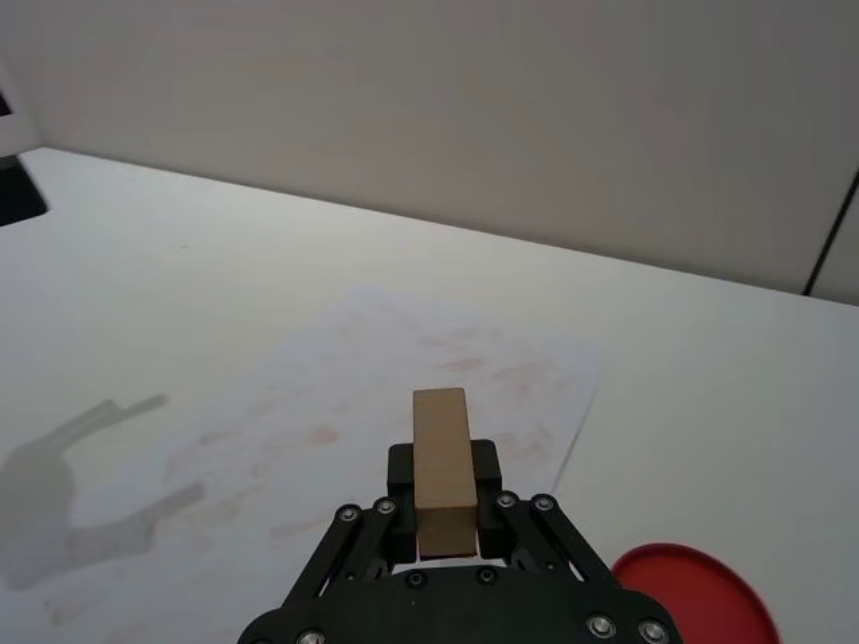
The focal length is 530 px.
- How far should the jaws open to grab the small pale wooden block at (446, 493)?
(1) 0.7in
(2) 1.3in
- 1
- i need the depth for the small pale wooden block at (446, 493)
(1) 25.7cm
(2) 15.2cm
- 2
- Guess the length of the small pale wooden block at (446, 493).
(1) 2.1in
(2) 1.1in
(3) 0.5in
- 1
